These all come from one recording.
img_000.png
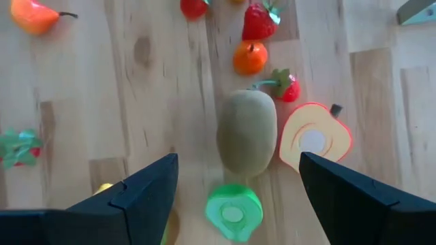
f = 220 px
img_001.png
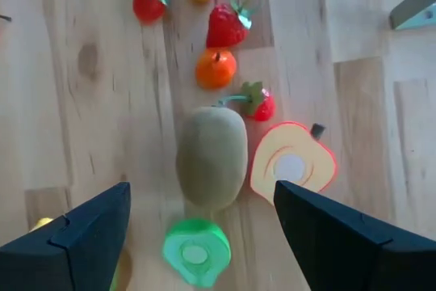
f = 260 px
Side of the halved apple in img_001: right.
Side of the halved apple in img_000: right.
